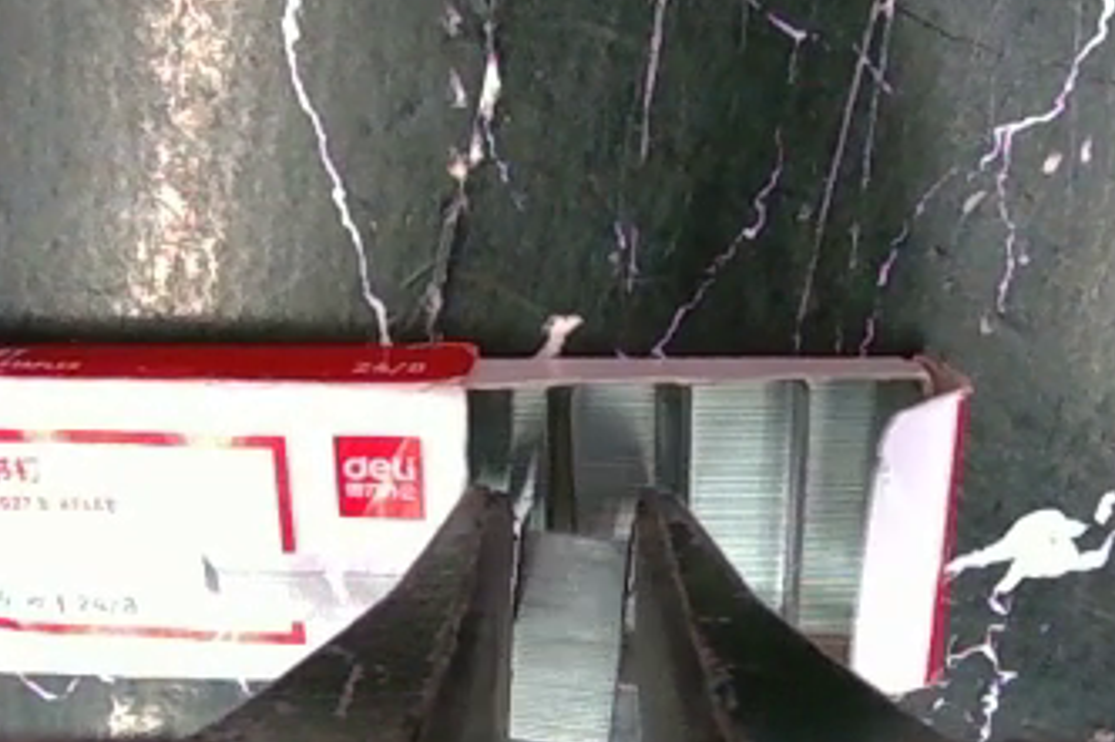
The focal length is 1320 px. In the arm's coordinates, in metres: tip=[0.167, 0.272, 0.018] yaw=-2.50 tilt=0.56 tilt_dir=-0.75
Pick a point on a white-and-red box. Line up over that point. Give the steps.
White-and-red box: at (146, 508)
Going straight down, the gripper lands at: (582, 519)
Gap right in the picture ≈ -0.049 m
Gap up in the picture ≈ 0.003 m
Picture right, in the arm's axes = (cos(yaw), sin(yaw)) = (cos(-2.50), sin(-2.50)) = (-0.801, -0.598)
Picture up, in the arm's axes = (-sin(yaw), cos(yaw)) = (0.598, -0.801)
Move = gap right × picture right + gap up × picture up = -0.049 × (-0.801, -0.598) + 0.003 × (0.598, -0.801) = (0.041, 0.027) m
Target = tip + move = (0.167, 0.272) + (0.041, 0.027) = (0.208, 0.299) m
Length of the move = √(0.041² + 0.027²) = 0.049 m
Lined up to begin with (within 0.02 m)? 0.049 ≥ 0.02, so no
